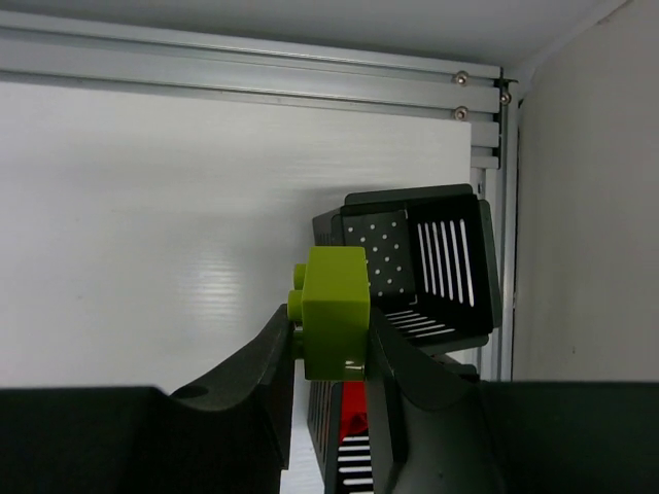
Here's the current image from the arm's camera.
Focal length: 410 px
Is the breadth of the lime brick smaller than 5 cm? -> yes
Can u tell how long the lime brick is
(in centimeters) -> 4.4 cm
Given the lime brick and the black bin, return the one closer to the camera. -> the lime brick
